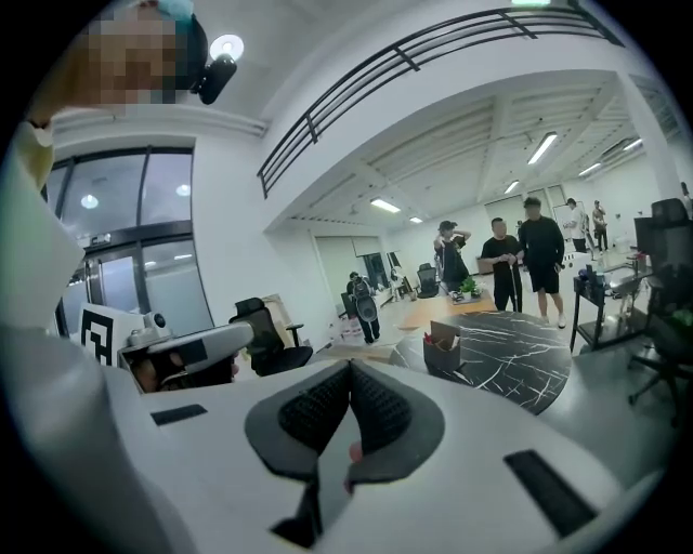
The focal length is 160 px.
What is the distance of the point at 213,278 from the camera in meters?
2.179

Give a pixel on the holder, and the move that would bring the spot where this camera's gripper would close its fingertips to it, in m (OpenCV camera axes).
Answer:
(443, 352), offset (0.373, 0.240, 0.468)

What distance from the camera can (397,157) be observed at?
86.05 inches

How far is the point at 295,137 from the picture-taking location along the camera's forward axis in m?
2.146

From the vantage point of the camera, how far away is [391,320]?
4171 millimetres

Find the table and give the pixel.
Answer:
[514,363]

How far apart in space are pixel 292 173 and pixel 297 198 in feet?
1.309

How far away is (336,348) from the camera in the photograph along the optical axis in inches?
126.30

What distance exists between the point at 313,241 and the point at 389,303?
357.6cm

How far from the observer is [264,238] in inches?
115.93

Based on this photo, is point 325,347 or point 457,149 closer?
point 457,149

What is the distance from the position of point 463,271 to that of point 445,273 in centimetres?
28.8

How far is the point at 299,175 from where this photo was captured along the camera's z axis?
2038 mm

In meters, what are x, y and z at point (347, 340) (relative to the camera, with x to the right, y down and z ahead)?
(-0.100, 1.406, 3.619)

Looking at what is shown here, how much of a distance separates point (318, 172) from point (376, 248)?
4.855 metres

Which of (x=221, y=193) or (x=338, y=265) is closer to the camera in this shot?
(x=221, y=193)

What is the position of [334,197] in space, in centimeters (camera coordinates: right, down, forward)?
(-34.3, -160.9, 304.6)

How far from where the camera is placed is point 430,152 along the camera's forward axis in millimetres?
2132

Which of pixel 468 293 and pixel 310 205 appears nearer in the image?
pixel 468 293
